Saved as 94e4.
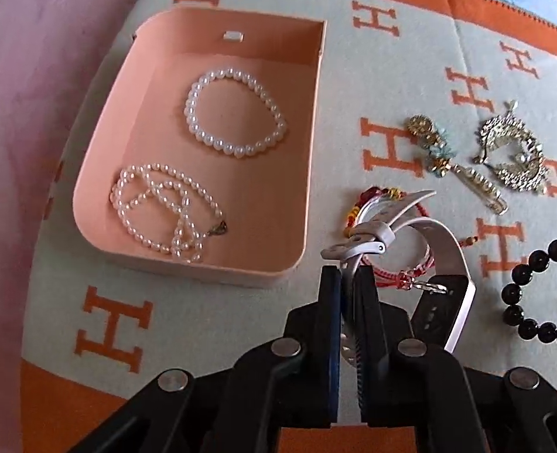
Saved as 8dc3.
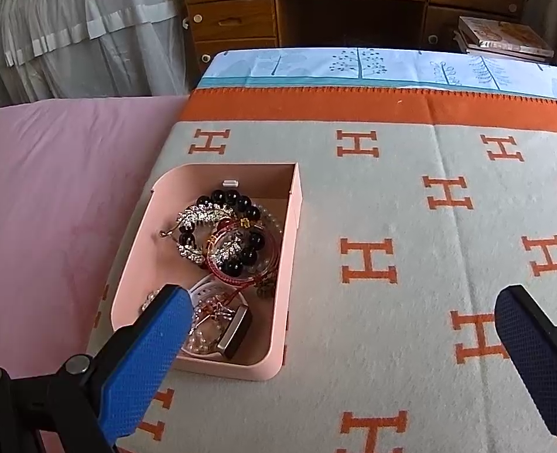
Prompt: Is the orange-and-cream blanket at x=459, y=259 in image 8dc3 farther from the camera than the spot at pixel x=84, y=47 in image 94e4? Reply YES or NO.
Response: NO

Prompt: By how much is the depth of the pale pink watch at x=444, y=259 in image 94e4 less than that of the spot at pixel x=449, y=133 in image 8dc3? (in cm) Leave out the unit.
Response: 22.5

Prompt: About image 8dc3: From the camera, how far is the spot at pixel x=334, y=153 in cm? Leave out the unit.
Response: 38.0

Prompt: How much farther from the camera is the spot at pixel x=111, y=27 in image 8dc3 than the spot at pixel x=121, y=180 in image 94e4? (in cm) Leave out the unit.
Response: 86.5

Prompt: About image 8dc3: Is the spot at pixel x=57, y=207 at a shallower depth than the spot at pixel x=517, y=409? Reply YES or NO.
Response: NO

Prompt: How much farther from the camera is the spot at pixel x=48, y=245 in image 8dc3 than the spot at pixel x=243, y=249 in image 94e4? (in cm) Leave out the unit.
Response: 31.0

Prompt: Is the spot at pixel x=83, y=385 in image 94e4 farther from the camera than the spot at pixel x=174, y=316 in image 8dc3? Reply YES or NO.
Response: YES

